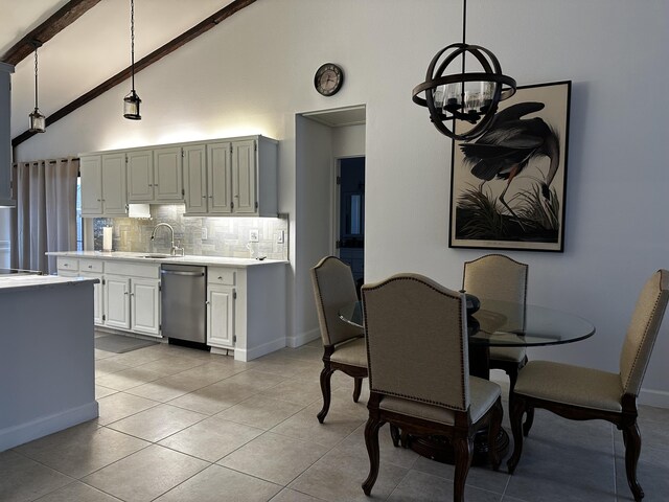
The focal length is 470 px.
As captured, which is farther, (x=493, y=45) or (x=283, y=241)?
(x=283, y=241)

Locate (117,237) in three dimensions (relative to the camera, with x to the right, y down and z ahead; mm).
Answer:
(-2884, -174, 6312)

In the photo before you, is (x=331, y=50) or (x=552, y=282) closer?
(x=552, y=282)

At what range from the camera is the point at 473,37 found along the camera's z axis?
12.8 feet

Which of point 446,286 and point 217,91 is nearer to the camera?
point 446,286

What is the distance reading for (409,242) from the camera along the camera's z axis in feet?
14.0

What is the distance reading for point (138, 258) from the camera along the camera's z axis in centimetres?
505

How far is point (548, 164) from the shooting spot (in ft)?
11.9

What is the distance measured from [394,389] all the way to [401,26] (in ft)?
10.9

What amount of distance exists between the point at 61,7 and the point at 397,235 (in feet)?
13.5

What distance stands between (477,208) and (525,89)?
0.98 meters

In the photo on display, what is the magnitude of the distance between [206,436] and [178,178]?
3169mm

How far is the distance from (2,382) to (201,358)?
1992mm

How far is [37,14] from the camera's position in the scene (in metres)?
4.86

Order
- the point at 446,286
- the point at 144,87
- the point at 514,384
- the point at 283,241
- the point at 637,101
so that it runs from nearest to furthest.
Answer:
the point at 514,384, the point at 637,101, the point at 446,286, the point at 283,241, the point at 144,87

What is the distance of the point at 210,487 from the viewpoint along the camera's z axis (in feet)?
7.56

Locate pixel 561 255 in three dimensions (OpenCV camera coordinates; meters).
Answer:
(1.76, 0.04, 3.68)

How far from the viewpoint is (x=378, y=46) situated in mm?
4324

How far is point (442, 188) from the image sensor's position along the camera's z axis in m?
4.09

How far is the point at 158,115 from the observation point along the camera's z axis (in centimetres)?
576

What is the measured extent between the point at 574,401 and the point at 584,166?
77.9 inches

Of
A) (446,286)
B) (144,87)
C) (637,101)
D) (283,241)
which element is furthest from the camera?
(144,87)

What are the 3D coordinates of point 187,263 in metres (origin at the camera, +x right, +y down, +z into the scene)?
(-1.44, 0.12, 4.67)
